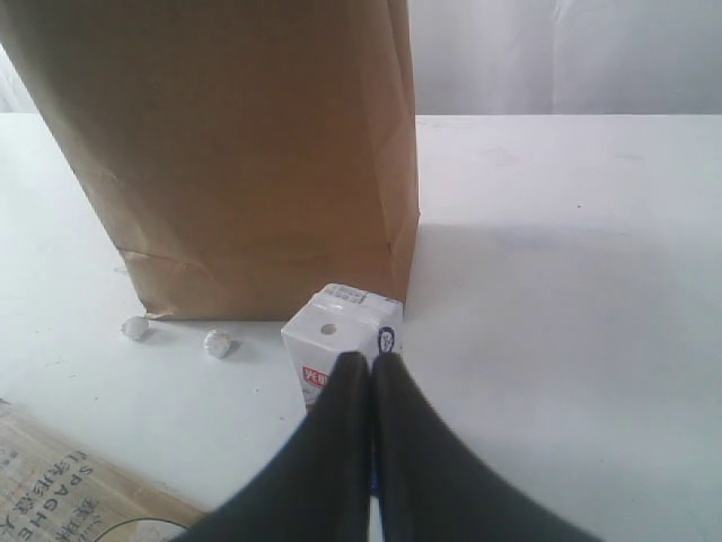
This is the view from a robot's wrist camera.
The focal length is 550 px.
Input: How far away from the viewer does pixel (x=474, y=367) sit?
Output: ~0.351 m
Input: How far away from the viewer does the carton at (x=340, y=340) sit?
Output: ~0.258 m
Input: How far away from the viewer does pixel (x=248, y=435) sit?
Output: ~0.328 m
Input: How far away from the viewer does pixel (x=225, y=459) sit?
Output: ~0.317 m
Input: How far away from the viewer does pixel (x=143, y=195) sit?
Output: ~0.339 m
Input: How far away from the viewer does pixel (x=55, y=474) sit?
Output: ~0.307 m
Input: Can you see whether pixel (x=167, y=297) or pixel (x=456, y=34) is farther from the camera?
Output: pixel (x=456, y=34)
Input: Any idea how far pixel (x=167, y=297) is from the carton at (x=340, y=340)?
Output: ~0.196 m
